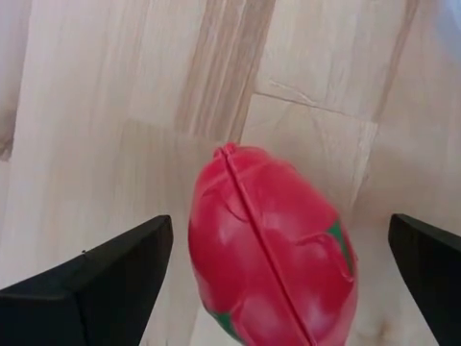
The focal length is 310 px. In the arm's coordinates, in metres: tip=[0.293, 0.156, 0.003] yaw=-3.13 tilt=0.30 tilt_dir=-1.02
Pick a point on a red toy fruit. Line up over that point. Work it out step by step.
Red toy fruit: pixel (273, 251)
Spot straight below the gripper: (279, 227)
Offset right in the picture ≈ 0.001 m
Offset up in the picture ≈ 0.004 m
Picture right, in the arm's axes = (cos(yaw), sin(yaw)) = (cos(-3.13), sin(-3.13)) = (-1.000, -0.012)
Picture up, in the arm's axes = (-sin(yaw), cos(yaw)) = (0.012, -1.000)
Move = offset right * picture right + offset up * picture up = 0.001 * (-1.000, -0.012) + 0.004 * (0.012, -1.000) = (-0.001, -0.004) m
New position = tip + move = (0.293, 0.156) + (-0.001, -0.004) = (0.292, 0.152) m
Length of the move = sqrt((-0.001)^2 + (-0.004)^2) = 0.004 m
Lined up to begin with (within 0.02 m)? 0.004 < 0.02, so yes
